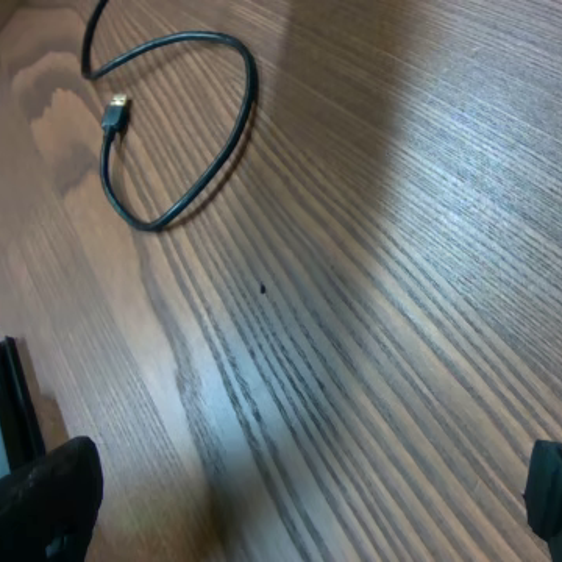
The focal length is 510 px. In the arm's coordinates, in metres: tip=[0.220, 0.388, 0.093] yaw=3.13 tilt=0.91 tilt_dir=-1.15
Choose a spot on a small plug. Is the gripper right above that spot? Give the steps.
Small plug: pixel (116, 111)
Spot straight below the gripper: (460, 472)
Error right in the image ≈ -0.222 m
Error up in the image ≈ 0.243 m
Image right, in the arm's axes = (cos(yaw), sin(yaw)) = (cos(3.13), sin(3.13)) = (-1.000, 0.012)
Image up, in the arm's axes = (-sin(yaw), cos(yaw)) = (-0.012, -1.000)
Move = error right × image right + error up × image up = -0.222 × (-1.000, 0.012) + 0.243 × (-0.012, -1.000) = (0.219, -0.246) m
Goal = tip + move = (0.220, 0.388) + (0.219, -0.246) = (0.439, 0.142) m
Length of the move = √(0.219² + (-0.246)²) = 0.329 m
Lined up (within 0.02 m)? 0.329 ≥ 0.02, so no
